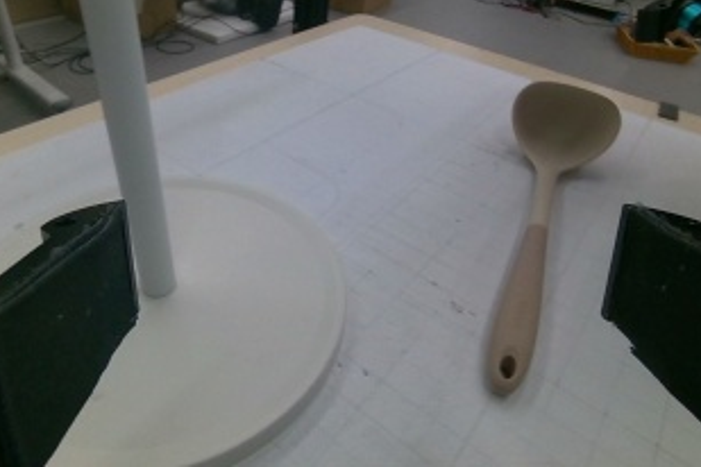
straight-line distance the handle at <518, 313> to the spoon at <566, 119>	225 millimetres
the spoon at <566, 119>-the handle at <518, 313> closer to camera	the handle
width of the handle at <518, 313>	22 millimetres
